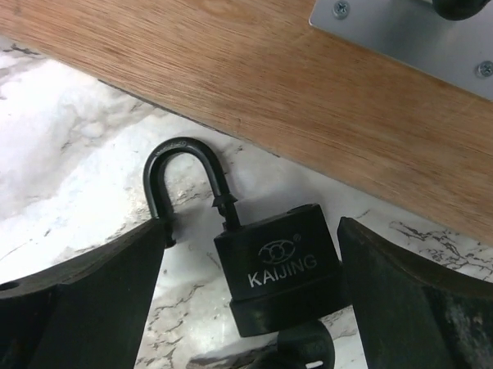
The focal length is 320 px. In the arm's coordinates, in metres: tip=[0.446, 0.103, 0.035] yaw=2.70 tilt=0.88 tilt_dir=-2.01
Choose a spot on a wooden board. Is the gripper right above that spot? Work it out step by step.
Wooden board: pixel (224, 50)
Going straight down, the gripper lands at: (252, 212)
Offset right in the image ≈ -0.013 m
Offset up in the image ≈ 0.080 m
Image right, in the arm's axes = (cos(yaw), sin(yaw)) = (cos(2.70), sin(2.70)) = (-0.904, 0.427)
Image up, in the arm's axes = (-sin(yaw), cos(yaw)) = (-0.427, -0.904)
Move = offset right × image right + offset up × image up = -0.013 × (-0.904, 0.427) + 0.080 × (-0.427, -0.904) = (-0.022, -0.078) m
New position = tip + move = (0.446, 0.103) + (-0.022, -0.078) = (0.424, 0.025) m
Length of the move = √((-0.022)² + (-0.078)²) = 0.081 m
Lined up (within 0.02 m)? 0.081 ≥ 0.02, so no
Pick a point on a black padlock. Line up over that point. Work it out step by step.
Black padlock: pixel (281, 264)
Going straight down, the gripper lands at: (252, 212)
Offset right in the image ≈ 0.013 m
Offset up in the image ≈ -0.020 m
Image right, in the arm's axes = (cos(yaw), sin(yaw)) = (cos(2.70), sin(2.70)) = (-0.904, 0.427)
Image up, in the arm's axes = (-sin(yaw), cos(yaw)) = (-0.427, -0.904)
Move = offset right × image right + offset up × image up = 0.013 × (-0.904, 0.427) + (-0.020) × (-0.427, -0.904) = (-0.003, 0.024) m
New position = tip + move = (0.446, 0.103) + (-0.003, 0.024) = (0.443, 0.127) m
Length of the move = √((-0.003)² + 0.024²) = 0.024 m
Lined up already (within 0.02 m)? 0.024 ≥ 0.02, so no
